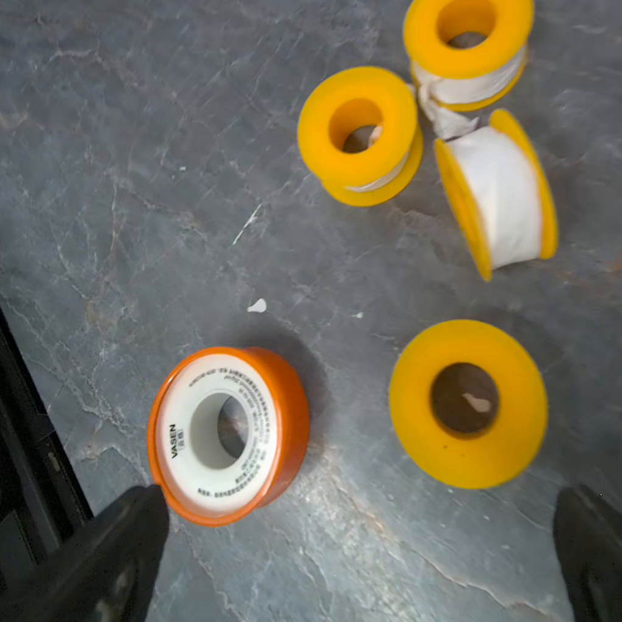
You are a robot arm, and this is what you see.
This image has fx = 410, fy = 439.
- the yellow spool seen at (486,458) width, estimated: 6 cm
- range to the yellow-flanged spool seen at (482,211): 14 cm
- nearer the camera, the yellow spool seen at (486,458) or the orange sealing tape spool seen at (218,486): the yellow spool
